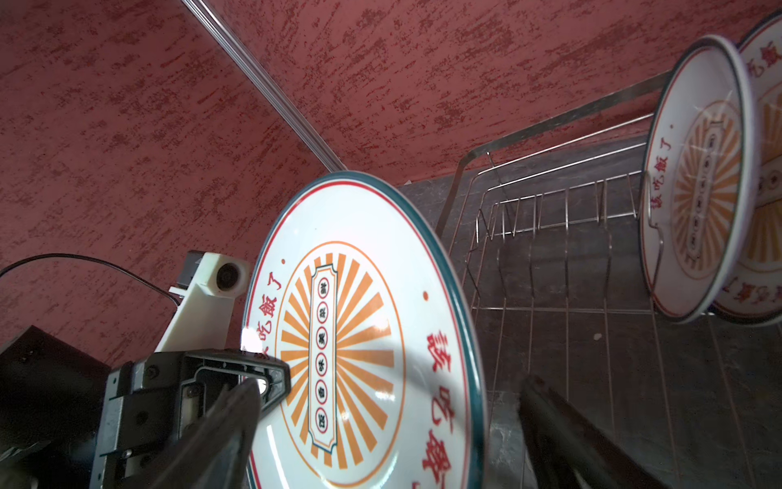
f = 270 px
[INFO] the plate located at (x=699, y=192) offset from gripper (L/R): 8.8 inches right.
[INFO] sideways offset of the dish rack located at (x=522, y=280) from fingertips: 6.9 inches right.
